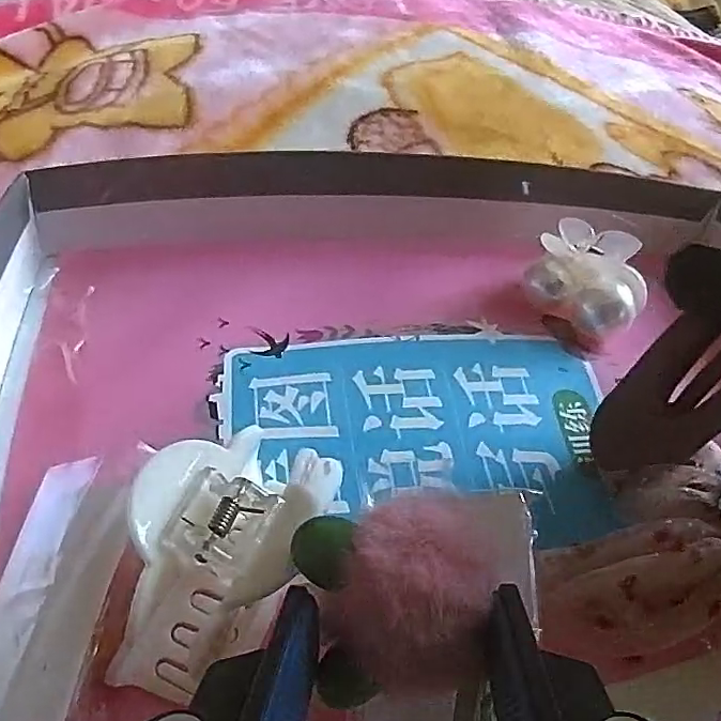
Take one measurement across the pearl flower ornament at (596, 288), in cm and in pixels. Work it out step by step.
True size ≈ 4.3 cm
Edge pixels: (533, 263), (643, 307)
Apparent size = √((643 − 533)² + (307 − 263)²) = 118 px
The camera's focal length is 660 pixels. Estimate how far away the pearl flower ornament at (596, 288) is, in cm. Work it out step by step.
Depth = focal length × true size / apparent size = 660 × 4.3 / 118 = 24.1 cm
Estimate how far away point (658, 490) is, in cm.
16.6
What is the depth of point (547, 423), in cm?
20.3
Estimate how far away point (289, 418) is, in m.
0.190
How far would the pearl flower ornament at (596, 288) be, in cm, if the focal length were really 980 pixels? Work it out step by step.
Depth = focal length × true size / apparent size = 980 × 4.3 / 118 = 35.7 cm
